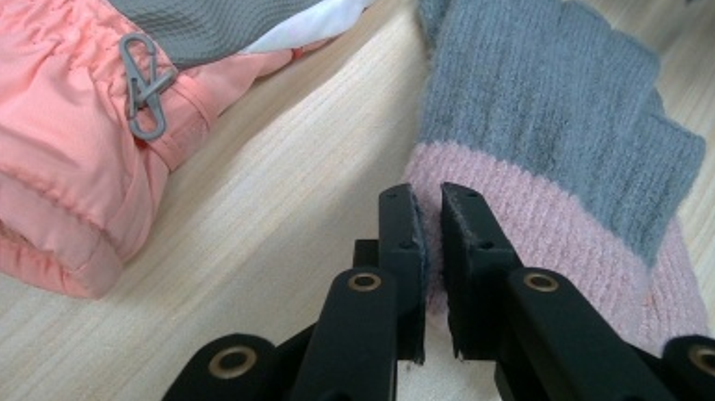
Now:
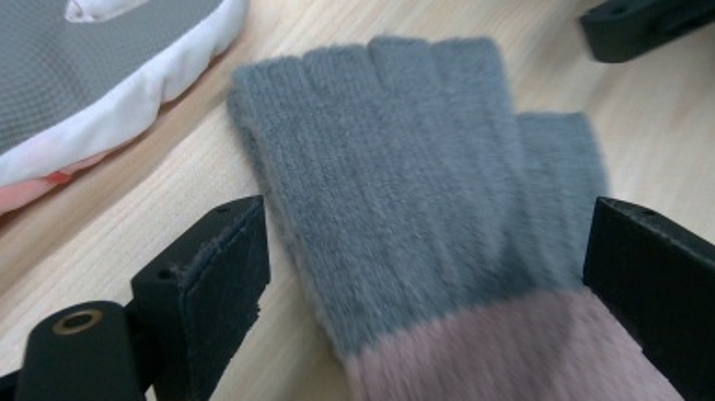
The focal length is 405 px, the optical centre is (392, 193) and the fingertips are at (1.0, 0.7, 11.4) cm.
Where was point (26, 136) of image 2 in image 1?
[291, 14]
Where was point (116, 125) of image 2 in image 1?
[339, 17]
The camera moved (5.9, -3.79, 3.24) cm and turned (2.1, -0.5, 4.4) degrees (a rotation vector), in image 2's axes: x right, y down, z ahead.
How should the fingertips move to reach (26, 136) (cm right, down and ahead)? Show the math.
Match in image 1: (291, 14)
Lens distortion: small
Corrected for the turn = (291, 14) rotated by (-2.1, 0.5, -4.4) degrees = (284, 40)
Parallax in x = 284 - 26 = 258 px
Pixels from centre = 284 - 392 = -108 px
Depth = (focal length × move right - pixels from centre × move ahead) / parallax = (405 × 5.9 - (-108) × 3.24) / 258 = (2389.5 - (-349.92)) / 258 = 2739.42 / 258 = 10.6 cm
Right of the camera = (x - centre x) × depth / focal length = (26 - 392) × 10.6 / 405 = -9.6 cm
Down from the camera = (y - centre y) × depth / focal length = (136 - 193) × 10.6 / 405 = -1.5 cm
From the fingertips = (right, down, depth) - fingertips = (-9.6, -1.5, 10.6) - (1.0, 0.7, 11.4) = (-10.6, -2.2, -0.8) cm
Would closing now pinch that exact spot? no
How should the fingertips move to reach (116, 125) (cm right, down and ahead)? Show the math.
Match in image 1: (339, 17)
Lens distortion: small
Corrected for the turn = (339, 17) rotated by (-2.1, 0.5, -4.4) degrees = (331, 39)
Parallax in x = 331 - 116 = 215 px
Pixels from centre = 331 - 392 = -61 px
Depth = (focal length × move right - pixels from centre × move ahead) / parallax = (405 × 5.9 - (-61) × 3.24) / 215 = (2389.5 - (-197.64)) / 215 = 2587.14 / 215 = 12.0 cm
Right of the camera = (x - centre x) × depth / focal length = (116 - 392) × 12.0 / 405 = -8.2 cm
Down from the camera = (y - centre y) × depth / focal length = (125 - 193) × 12.0 / 405 = -2.0 cm
From the fingertips = (right, down, depth) - fingertips = (-8.2, -2.0, 12.0) - (1.0, 0.7, 11.4) = (-9.2, -2.7, 0.6) cm
Would closing now pinch that exact spot? no
